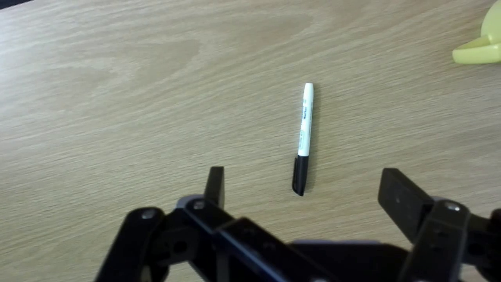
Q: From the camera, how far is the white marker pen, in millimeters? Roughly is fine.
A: I'd say 349 millimeters.
